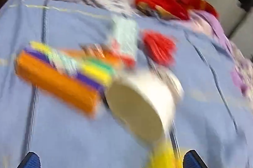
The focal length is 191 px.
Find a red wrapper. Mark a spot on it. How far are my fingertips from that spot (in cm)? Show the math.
Where the fingertips would meet: pixel (111, 151), depth ≈ 13.1 cm
Red wrapper: pixel (159, 48), depth ≈ 28.3 cm
Ahead = object depth − fingertip depth = 28.3 − 13.1 = 15.2 cm
Right of the fingertips ≈ 7.4 cm
Down from the fingertips ≈ -11.8 cm
Distance = √(ahead² + right² + down²) = √(15.2² + 7.4² + (-11.8)²) = 20.6 cm
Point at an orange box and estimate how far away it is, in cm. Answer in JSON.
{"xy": [56, 82], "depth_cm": 18.5}
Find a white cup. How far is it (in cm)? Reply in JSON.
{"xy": [142, 104], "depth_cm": 18.4}
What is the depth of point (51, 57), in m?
0.191
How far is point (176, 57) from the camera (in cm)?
33.1
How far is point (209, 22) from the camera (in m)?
0.627
